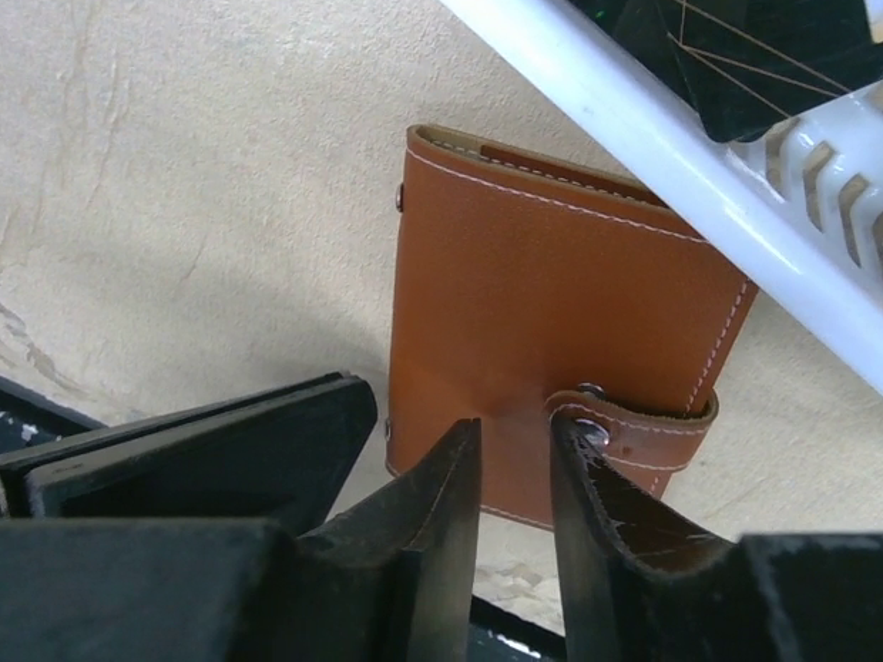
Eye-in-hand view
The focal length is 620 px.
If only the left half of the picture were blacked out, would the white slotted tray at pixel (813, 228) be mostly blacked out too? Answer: no
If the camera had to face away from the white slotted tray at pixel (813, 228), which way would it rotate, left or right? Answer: left
